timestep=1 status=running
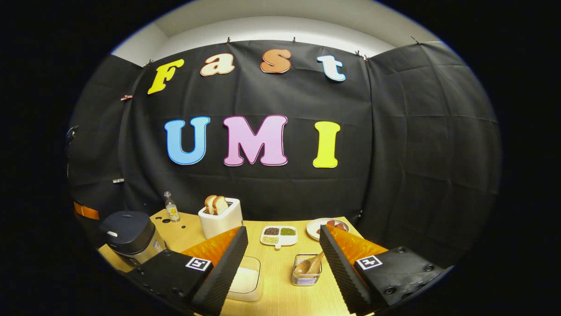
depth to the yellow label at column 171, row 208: 59.0 cm
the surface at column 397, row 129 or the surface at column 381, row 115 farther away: the surface at column 381, row 115
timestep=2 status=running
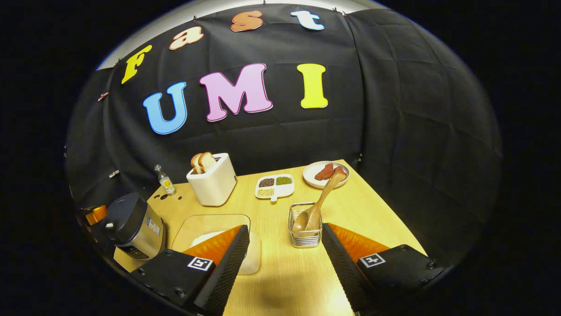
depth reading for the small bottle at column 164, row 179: 59.1 cm
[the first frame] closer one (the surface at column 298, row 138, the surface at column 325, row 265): the surface at column 325, row 265
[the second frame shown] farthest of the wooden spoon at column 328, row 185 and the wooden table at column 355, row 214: the wooden table
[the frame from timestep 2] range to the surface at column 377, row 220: 33.6 cm
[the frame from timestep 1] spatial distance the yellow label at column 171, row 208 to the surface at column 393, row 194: 132.7 cm
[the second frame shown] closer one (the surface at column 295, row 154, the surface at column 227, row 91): the surface at column 227, row 91
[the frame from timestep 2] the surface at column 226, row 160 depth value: 61.8 cm
